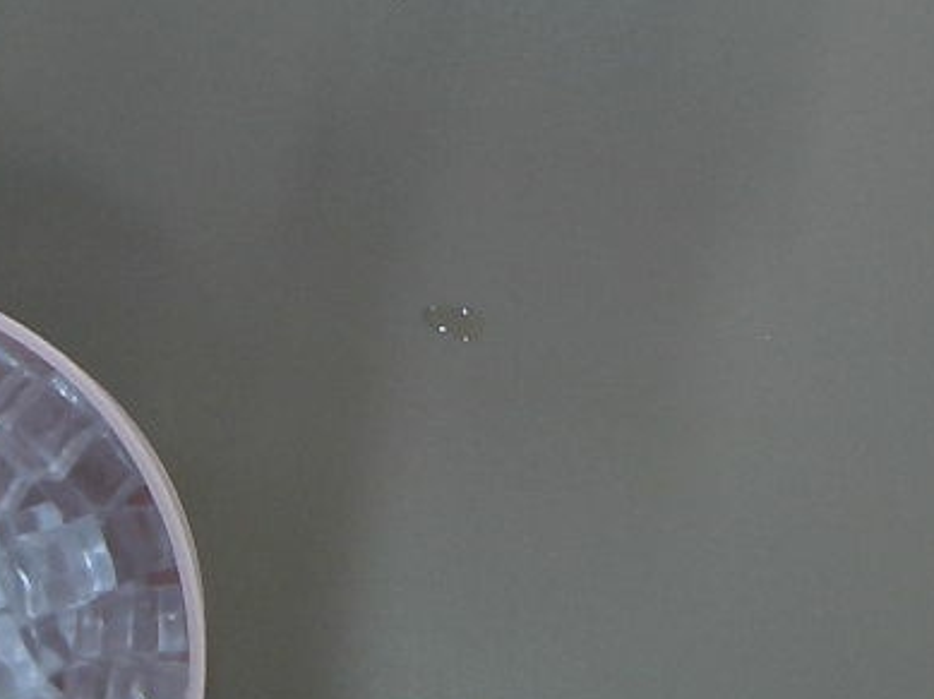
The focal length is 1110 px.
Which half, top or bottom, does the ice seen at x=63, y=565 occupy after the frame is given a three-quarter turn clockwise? bottom
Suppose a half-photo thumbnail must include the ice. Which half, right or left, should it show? left
